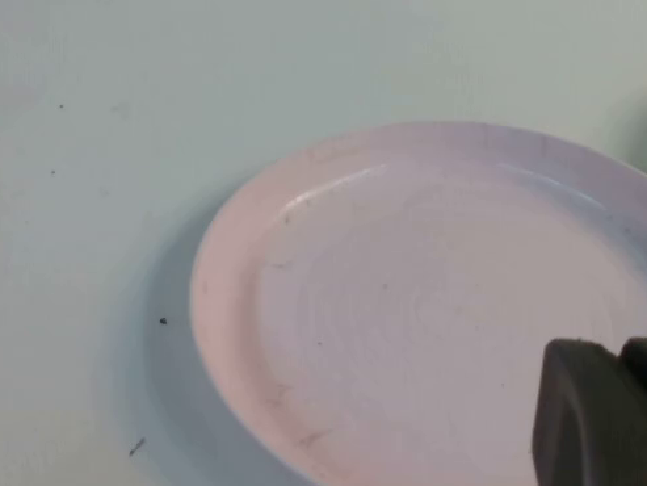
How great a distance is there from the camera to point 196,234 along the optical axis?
0.311 m

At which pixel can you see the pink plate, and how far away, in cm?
[411,314], 28.1 cm

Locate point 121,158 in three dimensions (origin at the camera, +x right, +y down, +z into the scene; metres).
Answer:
(-0.088, -0.037, 0.345)

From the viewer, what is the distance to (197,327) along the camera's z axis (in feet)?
0.865

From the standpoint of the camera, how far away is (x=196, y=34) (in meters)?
0.423

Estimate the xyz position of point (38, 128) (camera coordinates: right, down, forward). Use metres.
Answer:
(-0.129, -0.052, 0.360)

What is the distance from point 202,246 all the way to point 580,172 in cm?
15.5

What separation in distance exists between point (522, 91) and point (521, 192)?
0.082 meters

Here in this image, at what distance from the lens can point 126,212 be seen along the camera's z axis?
0.320 m

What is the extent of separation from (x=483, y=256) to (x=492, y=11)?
199 mm

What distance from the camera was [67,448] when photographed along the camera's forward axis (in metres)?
0.242

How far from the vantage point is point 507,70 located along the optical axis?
1.316 feet

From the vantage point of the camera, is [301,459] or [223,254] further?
[223,254]

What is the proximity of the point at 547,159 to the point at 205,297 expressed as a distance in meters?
0.152

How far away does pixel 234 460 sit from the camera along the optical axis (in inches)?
9.44

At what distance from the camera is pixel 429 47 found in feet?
1.364

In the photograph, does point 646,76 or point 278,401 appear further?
point 646,76

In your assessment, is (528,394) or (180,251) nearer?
(528,394)
